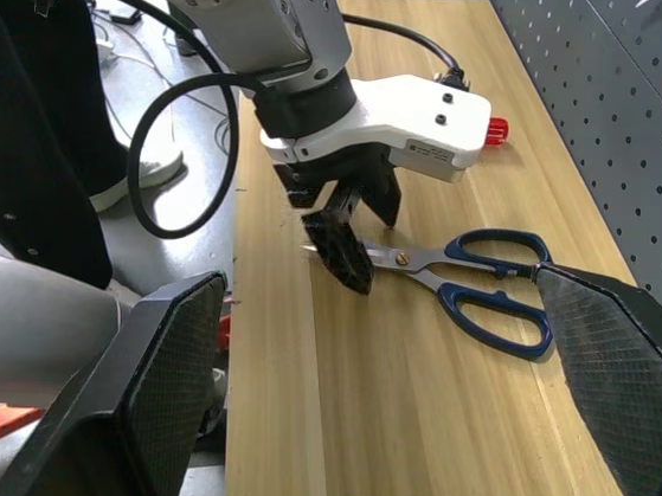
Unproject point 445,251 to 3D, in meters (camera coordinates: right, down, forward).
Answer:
(0.081, 0.003, 0.328)

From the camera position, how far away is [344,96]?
23.5 centimetres

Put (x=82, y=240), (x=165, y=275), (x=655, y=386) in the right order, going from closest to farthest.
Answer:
(x=655, y=386) < (x=82, y=240) < (x=165, y=275)

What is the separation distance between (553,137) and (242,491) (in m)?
0.37

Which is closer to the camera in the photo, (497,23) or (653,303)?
(653,303)

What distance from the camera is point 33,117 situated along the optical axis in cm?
62.3

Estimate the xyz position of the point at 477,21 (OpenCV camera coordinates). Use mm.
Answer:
(162, -249, 506)

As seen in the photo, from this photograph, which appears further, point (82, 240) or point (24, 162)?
point (82, 240)

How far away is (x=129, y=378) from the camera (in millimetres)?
65

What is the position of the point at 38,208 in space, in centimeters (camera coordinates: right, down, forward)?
(-44.3, -5.9, 70.1)

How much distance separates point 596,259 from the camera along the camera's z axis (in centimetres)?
33.8

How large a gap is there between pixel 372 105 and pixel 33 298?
10.65 inches

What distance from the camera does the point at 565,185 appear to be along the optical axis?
377 millimetres

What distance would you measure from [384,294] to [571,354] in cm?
22.4

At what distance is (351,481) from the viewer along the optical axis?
0.822ft

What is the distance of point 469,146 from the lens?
0.22 m

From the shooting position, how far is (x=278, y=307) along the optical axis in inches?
11.99

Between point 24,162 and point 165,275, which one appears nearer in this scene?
point 24,162

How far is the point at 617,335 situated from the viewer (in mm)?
75

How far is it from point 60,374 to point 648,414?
38.0 cm

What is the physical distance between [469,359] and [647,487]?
0.753 feet

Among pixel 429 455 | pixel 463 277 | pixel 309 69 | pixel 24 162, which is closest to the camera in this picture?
pixel 309 69
